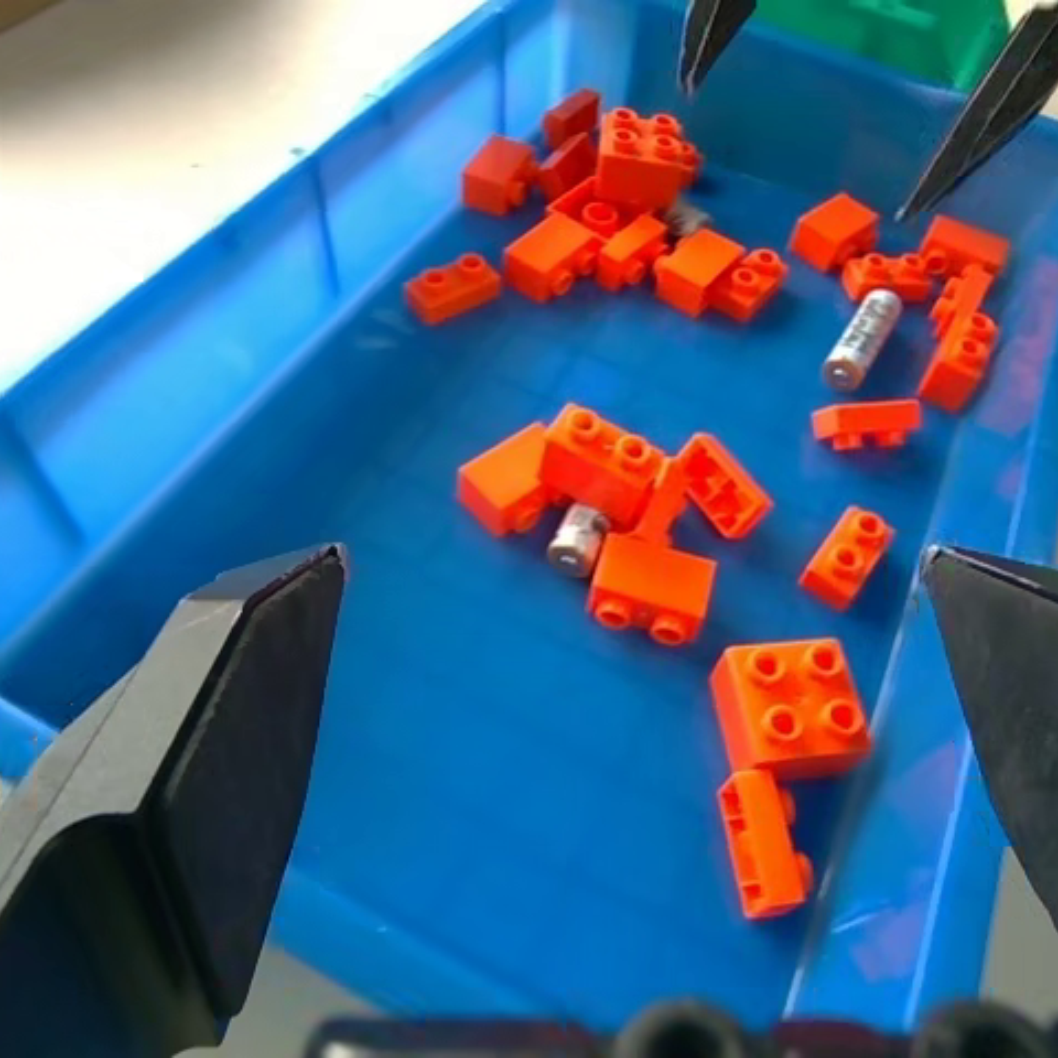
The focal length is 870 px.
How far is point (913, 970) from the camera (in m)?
0.140
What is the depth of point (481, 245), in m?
0.315
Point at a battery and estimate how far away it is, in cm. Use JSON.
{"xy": [847, 362], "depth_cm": 28.1}
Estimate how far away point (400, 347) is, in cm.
28.1
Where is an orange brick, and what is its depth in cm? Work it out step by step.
Position in the image: (838, 571)
Edges: (819, 599), (875, 514)
Size in pixels = sqrt((875 - 819)^2 + (599 - 514)^2) = 102 px
Actual size ≈ 3.0 cm
Depth = focal length * actual size / size in pixels = 870 * 3.0 / 102 = 25.6 cm
